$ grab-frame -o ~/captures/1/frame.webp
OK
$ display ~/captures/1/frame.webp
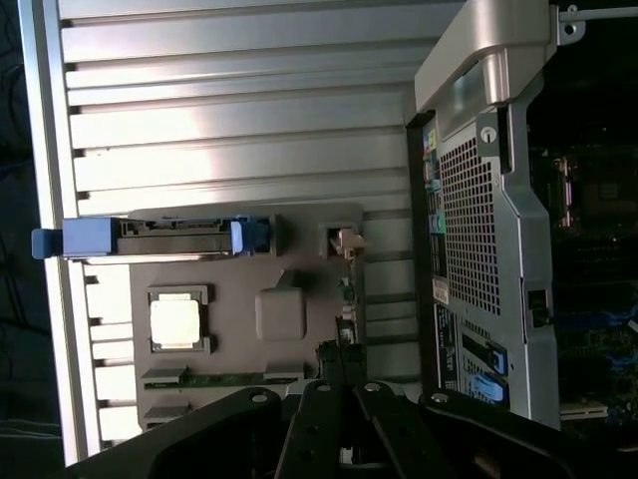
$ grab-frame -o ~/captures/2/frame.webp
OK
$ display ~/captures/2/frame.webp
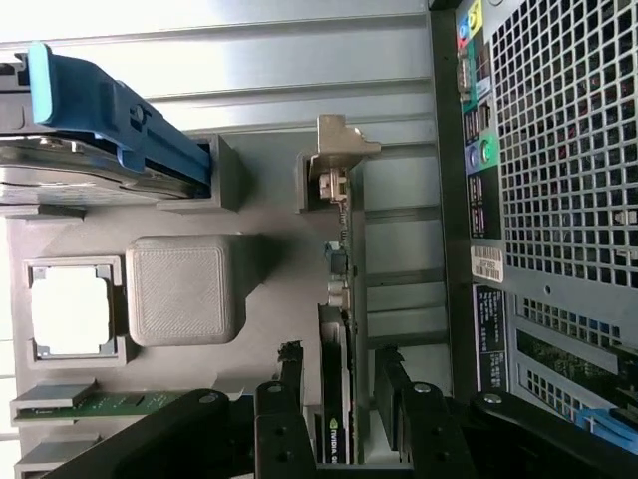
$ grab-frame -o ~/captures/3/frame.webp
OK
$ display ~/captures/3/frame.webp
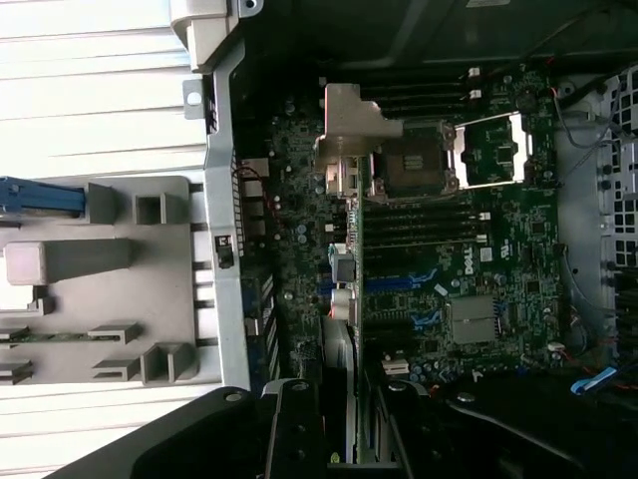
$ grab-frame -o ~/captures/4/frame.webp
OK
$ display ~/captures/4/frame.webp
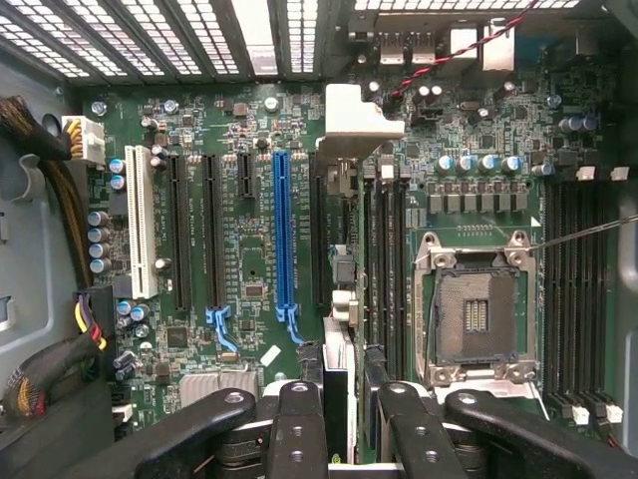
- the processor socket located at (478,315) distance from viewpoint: 9 inches.
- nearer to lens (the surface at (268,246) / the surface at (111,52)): The surface at (111,52).
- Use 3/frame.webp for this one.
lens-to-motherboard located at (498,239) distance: 15 inches.
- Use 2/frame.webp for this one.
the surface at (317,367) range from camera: 10 inches.
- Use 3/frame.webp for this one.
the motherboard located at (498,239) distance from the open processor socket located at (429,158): 4 inches.
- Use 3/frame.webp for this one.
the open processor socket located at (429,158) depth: 15 inches.
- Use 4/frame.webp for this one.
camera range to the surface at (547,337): 9 inches.
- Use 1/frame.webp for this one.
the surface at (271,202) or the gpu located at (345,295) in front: The gpu located at (345,295).
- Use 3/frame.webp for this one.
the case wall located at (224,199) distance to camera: 9 inches.
